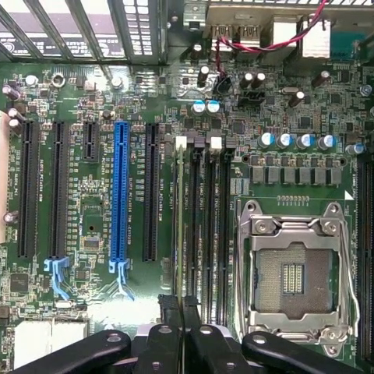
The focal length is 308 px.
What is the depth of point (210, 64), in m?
0.212
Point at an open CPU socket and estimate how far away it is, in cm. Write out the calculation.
Position in the image: (295, 274)
Edges: (236, 276), (352, 280)
Span in the image = √((352 - 236)² + (280 - 276)²) = 116 px
Real span ≈ 7.8 cm
Distance = focal length × real span / span in the image = 308 × 7.8 / 116 = 20.7 cm
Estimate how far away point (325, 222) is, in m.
0.204
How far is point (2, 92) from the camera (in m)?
0.211
